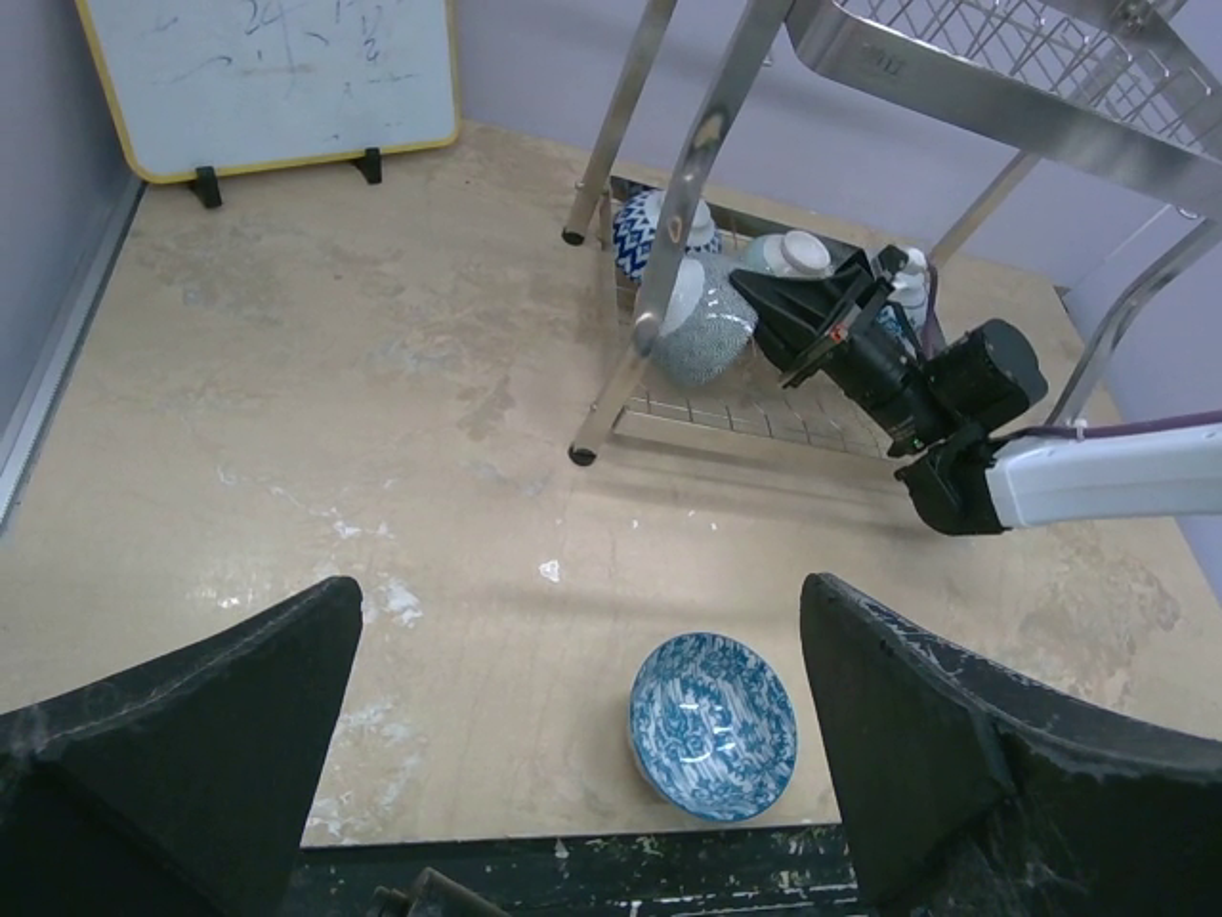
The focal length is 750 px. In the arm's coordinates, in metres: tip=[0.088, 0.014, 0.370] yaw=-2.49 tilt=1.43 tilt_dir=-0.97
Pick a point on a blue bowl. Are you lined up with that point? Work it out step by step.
Blue bowl: at (711, 711)
Spot straight below the gripper: (398, 836)
Offset right in the image ≈ 0.200 m
Offset up in the image ≈ 0.086 m
Image right, in the arm's axes = (cos(yaw), sin(yaw)) = (cos(-2.49), sin(-2.49)) = (-0.795, -0.606)
Image up, in the arm's axes = (-sin(yaw), cos(yaw)) = (0.606, -0.795)
Move = offset right × image right + offset up × image up = 0.200 × (-0.795, -0.606) + 0.086 × (0.606, -0.795) = (-0.107, -0.190) m
Target = tip + move = (0.088, 0.014) + (-0.107, -0.190) = (-0.019, -0.176) m
Distance to move = √((-0.107)² + (-0.190)²) = 0.218 m
Lined up (within 0.02 m)? 0.218 ≥ 0.02, so no
